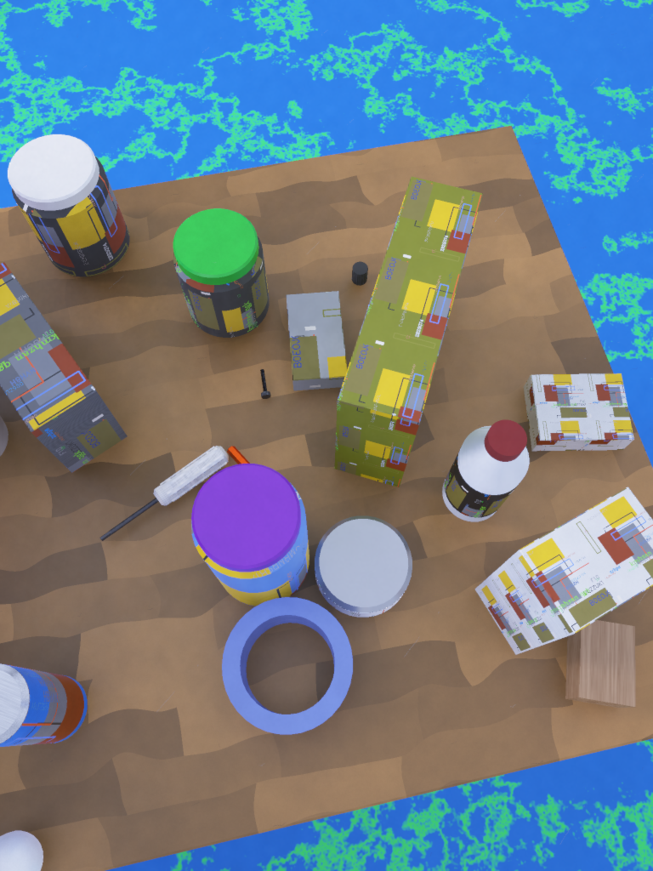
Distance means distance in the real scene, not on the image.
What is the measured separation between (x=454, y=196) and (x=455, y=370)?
180 millimetres

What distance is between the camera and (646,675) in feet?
1.981

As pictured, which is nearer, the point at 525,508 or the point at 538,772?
the point at 525,508

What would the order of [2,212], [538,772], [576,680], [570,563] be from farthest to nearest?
[538,772] > [2,212] > [576,680] > [570,563]

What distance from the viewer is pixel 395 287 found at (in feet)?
1.863

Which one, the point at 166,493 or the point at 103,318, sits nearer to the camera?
the point at 166,493

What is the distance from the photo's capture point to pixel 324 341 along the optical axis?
0.700m

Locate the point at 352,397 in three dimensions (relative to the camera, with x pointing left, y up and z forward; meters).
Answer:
(-0.020, 0.029, 0.530)

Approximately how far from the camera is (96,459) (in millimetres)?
678

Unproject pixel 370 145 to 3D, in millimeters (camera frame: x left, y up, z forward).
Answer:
(-111, 735, 1776)

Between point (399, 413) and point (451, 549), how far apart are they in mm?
181

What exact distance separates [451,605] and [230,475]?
248 millimetres

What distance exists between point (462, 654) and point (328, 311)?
1.156ft

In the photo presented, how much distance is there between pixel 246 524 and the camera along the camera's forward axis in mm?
496

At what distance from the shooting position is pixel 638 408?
1500 millimetres

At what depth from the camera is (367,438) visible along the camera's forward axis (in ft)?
1.905

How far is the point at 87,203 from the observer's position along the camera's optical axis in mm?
668
